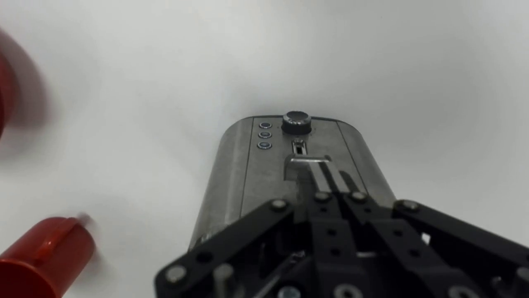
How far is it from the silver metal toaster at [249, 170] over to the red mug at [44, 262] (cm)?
26.6
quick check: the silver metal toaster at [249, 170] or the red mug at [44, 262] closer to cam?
silver metal toaster
